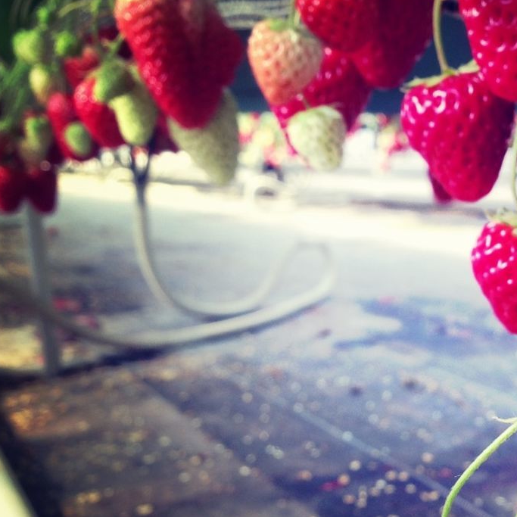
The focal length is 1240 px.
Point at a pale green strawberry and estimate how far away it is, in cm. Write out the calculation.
Pixel: (213, 141)
Edge pixels: (209, 175), (223, 90)
Size in the image = √((223 - 209)² + (175 - 90)²) = 86 px
Actual size ≈ 3.0 cm
Distance = focal length · actual size / size in the image = 1240 · 3.0 / 86 = 43.3 cm
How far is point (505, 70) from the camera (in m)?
0.275
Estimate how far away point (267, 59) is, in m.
0.326
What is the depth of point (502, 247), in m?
0.305
